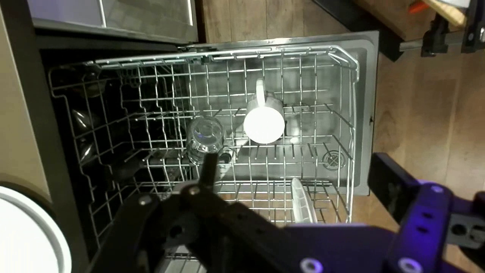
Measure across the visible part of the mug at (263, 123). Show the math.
Physical span ≈ 11.4 cm
Edges: (260, 143), (270, 92)
Span in the image = √((270 − 260)² + (143 − 92)²) = 52 px
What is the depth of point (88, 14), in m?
0.48
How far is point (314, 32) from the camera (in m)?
1.12
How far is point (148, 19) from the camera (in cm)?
69.4
